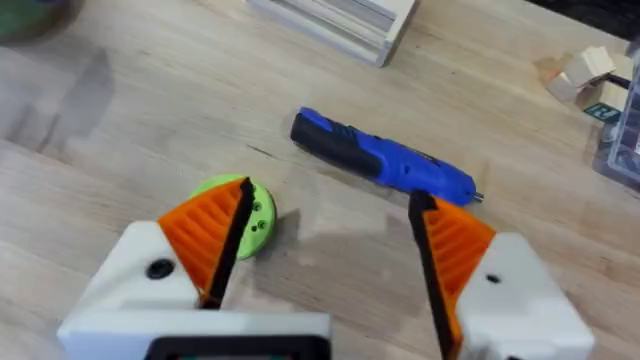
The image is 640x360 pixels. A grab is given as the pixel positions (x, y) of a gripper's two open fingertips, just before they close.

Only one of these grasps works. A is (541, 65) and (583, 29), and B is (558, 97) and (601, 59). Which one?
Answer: B

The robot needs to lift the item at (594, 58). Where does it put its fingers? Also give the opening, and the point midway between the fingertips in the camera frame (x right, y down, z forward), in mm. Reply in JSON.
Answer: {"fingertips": [[561, 55], [592, 94]], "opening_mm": 56, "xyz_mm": [290, -115, 419]}

